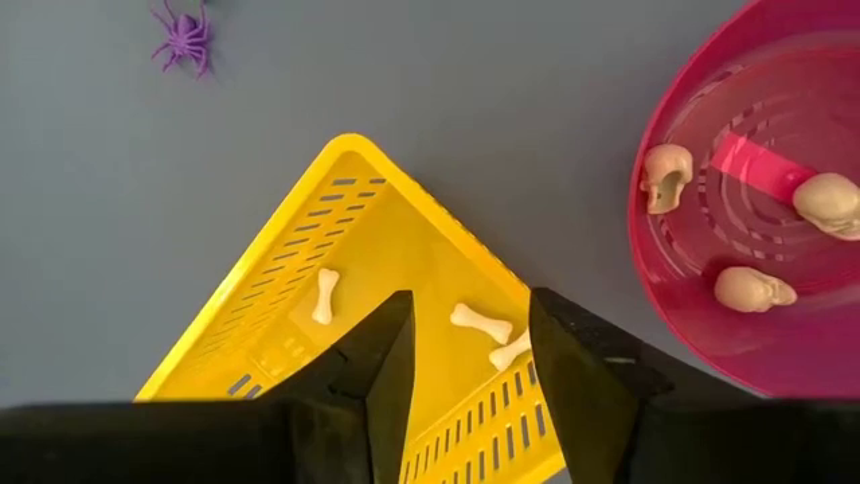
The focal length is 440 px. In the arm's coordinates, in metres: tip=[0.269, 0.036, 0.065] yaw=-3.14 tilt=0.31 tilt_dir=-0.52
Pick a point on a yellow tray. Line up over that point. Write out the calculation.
Yellow tray: at (356, 223)
Where the gripper would land: (505, 253)
Error right in the image ~ -0.061 m
Error up in the image ~ 0.010 m
Image right, in the arm's axes = (cos(yaw), sin(yaw)) = (cos(-3.14), sin(-3.14)) = (-1.000, -0.002)
Image up, in the arm's axes = (-sin(yaw), cos(yaw)) = (0.002, -1.000)
Move = error right * image right + error up * image up = -0.061 * (-1.000, -0.002) + 0.010 * (0.002, -1.000) = (0.061, -0.010) m
Target = tip + move = (0.269, 0.036) + (0.061, -0.010) = (0.330, 0.026) m
Distance to move = sqrt(0.061**2 + (-0.010)**2) = 0.062 m
Lined up before the move (within 0.02 m)? 0.062 >= 0.02, so no
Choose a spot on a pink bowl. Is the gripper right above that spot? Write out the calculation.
Pink bowl: at (759, 105)
Where the gripper would land: (505, 253)
Error right in the image ~ 0.080 m
Error up in the image ~ 0.055 m
Image right, in the arm's axes = (cos(yaw), sin(yaw)) = (cos(-3.14), sin(-3.14)) = (-1.000, -0.002)
Image up, in the arm's axes = (-sin(yaw), cos(yaw)) = (0.002, -1.000)
Move = error right * image right + error up * image up = 0.080 * (-1.000, -0.002) + 0.055 * (0.002, -1.000) = (-0.080, -0.055) m
Target = tip + move = (0.269, 0.036) + (-0.080, -0.055) = (0.189, -0.019) m
Distance to move = sqrt((-0.080)**2 + (-0.055)**2) = 0.097 m
Lined up (within 0.02 m)? 0.097 >= 0.02, so no
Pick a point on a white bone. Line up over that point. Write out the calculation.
White bone: at (327, 276)
Where the gripper would land: (505, 253)
Error right in the image ~ -0.074 m
Error up in the image ~ -0.012 m
Image right, in the arm's axes = (cos(yaw), sin(yaw)) = (cos(-3.14), sin(-3.14)) = (-1.000, -0.002)
Image up, in the arm's axes = (-sin(yaw), cos(yaw)) = (0.002, -1.000)
Move = error right * image right + error up * image up = -0.074 * (-1.000, -0.002) + (-0.012) * (0.002, -1.000) = (0.074, 0.012) m
Target = tip + move = (0.269, 0.036) + (0.074, 0.012) = (0.343, 0.048) m
Distance to move = sqrt(0.074**2 + 0.012**2) = 0.075 m
Lined up before the move (within 0.02 m)? 0.075 >= 0.02, so no
